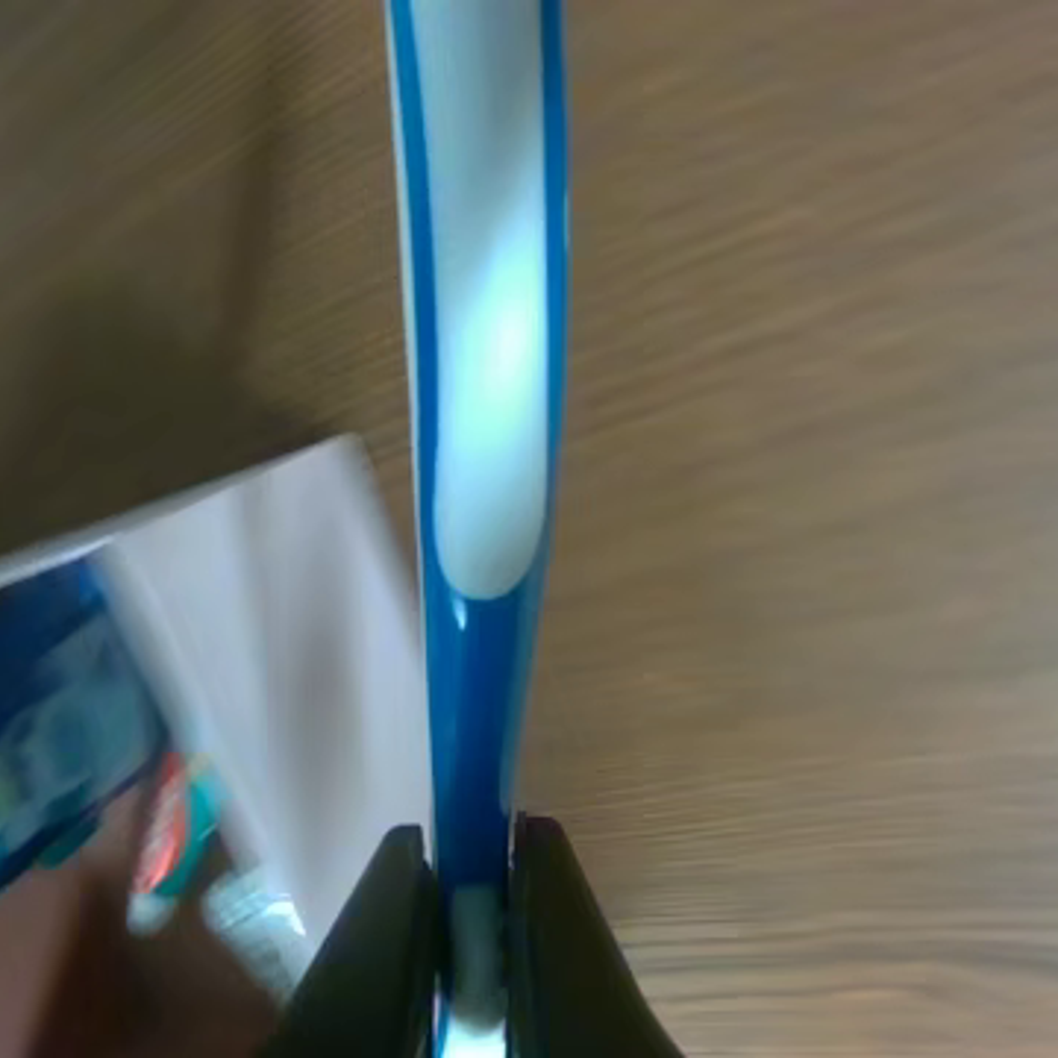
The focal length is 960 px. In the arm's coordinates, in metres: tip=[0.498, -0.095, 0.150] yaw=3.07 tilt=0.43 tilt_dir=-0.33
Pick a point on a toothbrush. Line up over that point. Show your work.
Toothbrush: at (477, 101)
Where the gripper would land: (714, 479)
Gap right in the image ≈ 0.009 m (as if seen from straight overhead; perspective puts the point's pixel left of the landing spot)
Gap up in the image ≈ 0.069 m
Image right, in the arm's axes = (cos(yaw), sin(yaw)) = (cos(3.07), sin(3.07)) = (-0.997, 0.072)
Image up, in the arm's axes = (-sin(yaw), cos(yaw)) = (-0.072, -0.997)
Move = gap right × image right + gap up × image up = 0.009 × (-0.997, 0.072) + 0.069 × (-0.072, -0.997) = (-0.014, -0.068) m
Goal = tip + move = (0.498, -0.095) + (-0.014, -0.068) = (0.484, -0.163) m
Length of the move = √((-0.014)² + (-0.068)²) = 0.069 m
Lined up to begin with (within 0.02 m)? 0.069 ≥ 0.02, so no
